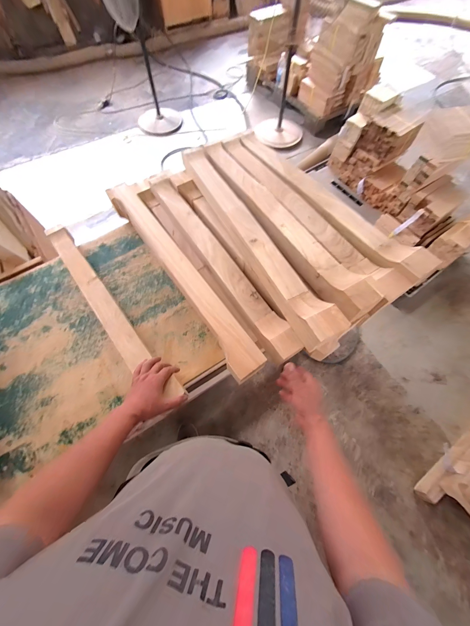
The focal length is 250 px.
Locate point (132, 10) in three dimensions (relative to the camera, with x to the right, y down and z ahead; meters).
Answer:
(-0.716, -2.127, 1.765)

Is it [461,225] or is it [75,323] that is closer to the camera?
[75,323]

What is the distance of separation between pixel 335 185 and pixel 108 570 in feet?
7.815

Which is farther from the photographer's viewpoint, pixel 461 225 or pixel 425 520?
pixel 461 225

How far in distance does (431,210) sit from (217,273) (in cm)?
165.1

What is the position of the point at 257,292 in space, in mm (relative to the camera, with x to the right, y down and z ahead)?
(64, -56, 680)

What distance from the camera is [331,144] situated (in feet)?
7.397

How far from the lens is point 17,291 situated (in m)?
0.817

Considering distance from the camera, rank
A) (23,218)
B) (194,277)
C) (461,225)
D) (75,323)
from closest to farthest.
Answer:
(194,277), (75,323), (23,218), (461,225)

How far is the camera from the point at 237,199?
71.1cm

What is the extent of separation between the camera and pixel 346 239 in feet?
2.126

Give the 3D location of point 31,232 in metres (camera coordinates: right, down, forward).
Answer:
(-0.969, -0.383, 1.198)

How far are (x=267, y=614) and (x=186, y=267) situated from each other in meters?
0.652

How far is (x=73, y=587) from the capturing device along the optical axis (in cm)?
17.8

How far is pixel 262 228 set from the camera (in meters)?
0.658

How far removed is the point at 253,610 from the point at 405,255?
657 mm

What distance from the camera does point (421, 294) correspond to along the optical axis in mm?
1716

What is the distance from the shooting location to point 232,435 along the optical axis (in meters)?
1.369

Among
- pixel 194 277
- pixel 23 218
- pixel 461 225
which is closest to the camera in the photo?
pixel 194 277

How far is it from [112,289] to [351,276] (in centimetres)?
71.4

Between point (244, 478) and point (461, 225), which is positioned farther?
point (461, 225)

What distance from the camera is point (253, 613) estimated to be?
180mm

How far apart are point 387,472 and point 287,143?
2667 mm
